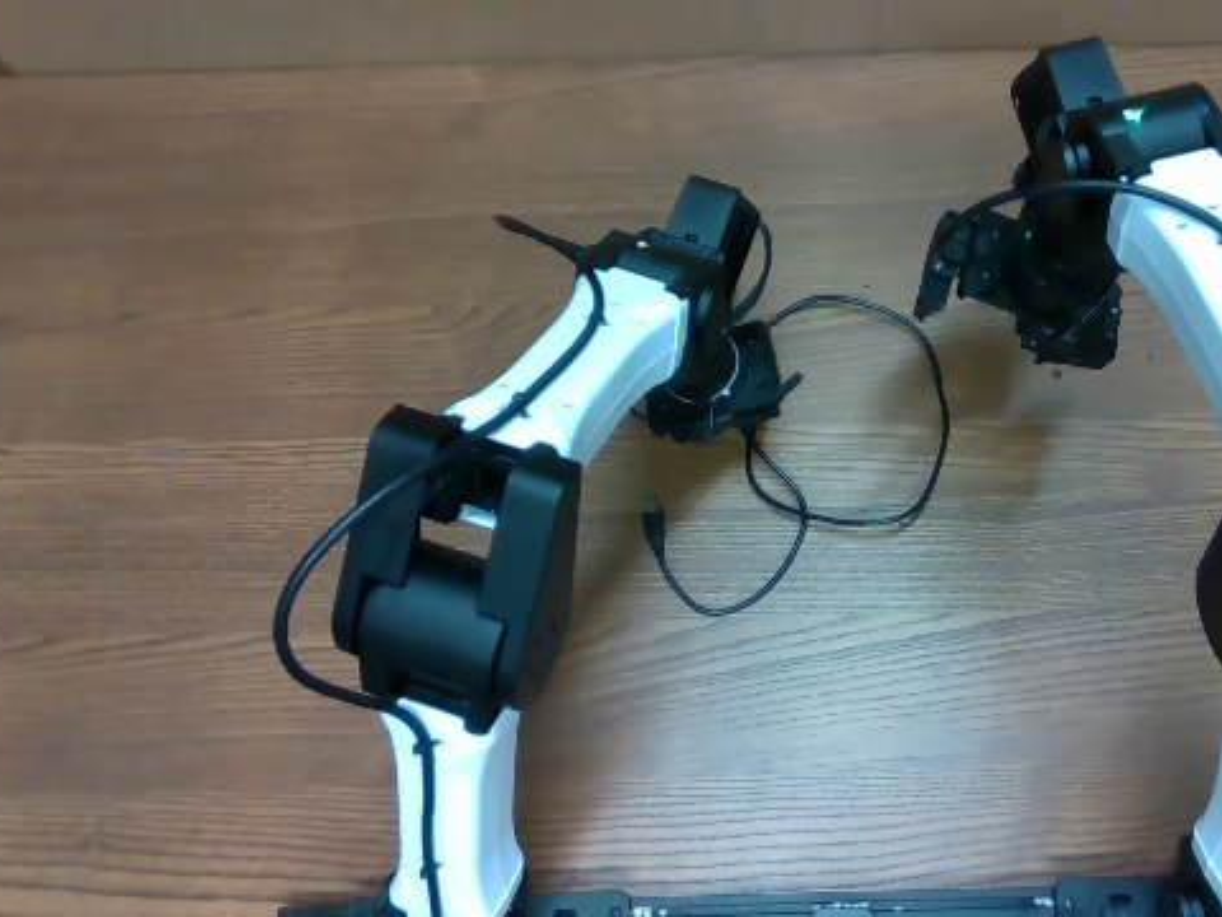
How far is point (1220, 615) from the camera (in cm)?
54.8
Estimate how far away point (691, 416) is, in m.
0.847
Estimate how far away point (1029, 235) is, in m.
0.730
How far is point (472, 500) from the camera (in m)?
0.546
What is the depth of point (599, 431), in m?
0.595
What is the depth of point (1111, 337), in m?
0.799
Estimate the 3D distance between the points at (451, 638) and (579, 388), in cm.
13.3
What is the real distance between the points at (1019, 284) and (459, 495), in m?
0.391
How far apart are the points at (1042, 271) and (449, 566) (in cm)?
40.7
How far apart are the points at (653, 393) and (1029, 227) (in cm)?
29.7
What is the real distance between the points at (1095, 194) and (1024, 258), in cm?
12.5
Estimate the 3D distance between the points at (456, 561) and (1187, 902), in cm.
47.8
